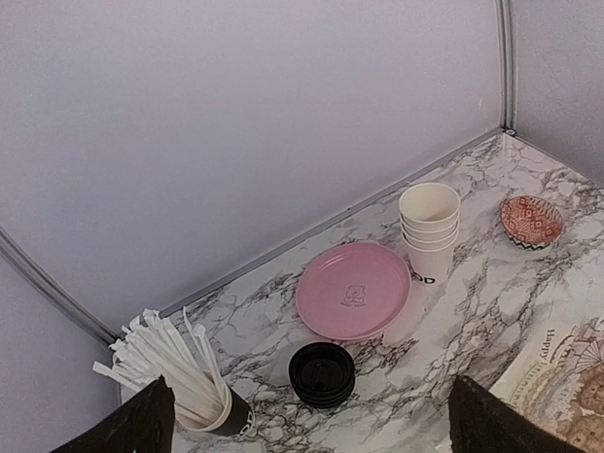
How far away from the viewer does pixel (514, 245) sit?
Approximately 51.1 cm.
which one closer to camera, pixel (401, 127) or pixel (534, 276)?
Pixel (534, 276).
depth from camera for pixel (468, 208)
Approximately 60.9 cm.
